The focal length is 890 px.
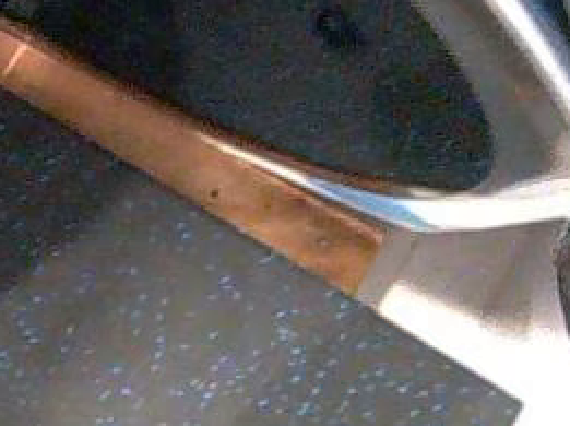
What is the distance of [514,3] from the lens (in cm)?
19.1

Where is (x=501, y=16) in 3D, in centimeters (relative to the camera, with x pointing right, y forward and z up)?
(4.4, 19.4, 4.1)

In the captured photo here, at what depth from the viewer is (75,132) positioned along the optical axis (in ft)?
2.105

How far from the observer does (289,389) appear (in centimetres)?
63.7

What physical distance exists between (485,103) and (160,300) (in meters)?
0.410

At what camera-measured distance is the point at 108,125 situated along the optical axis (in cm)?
68.6

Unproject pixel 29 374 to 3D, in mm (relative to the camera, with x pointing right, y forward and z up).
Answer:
(-181, 616, -115)

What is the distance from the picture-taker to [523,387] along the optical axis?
2.138 feet

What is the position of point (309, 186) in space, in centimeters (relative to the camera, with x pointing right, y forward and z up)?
(1.7, 71.2, 2.1)

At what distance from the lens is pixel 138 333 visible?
628mm

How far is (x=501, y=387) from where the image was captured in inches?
25.94

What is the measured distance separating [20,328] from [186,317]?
0.391 feet

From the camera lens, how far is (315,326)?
64.4cm

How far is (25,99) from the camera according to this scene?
68.0 centimetres

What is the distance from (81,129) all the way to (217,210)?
0.125 metres

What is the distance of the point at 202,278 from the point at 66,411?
13.4 cm

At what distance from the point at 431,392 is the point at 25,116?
0.351 meters

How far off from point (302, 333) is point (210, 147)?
0.162 metres
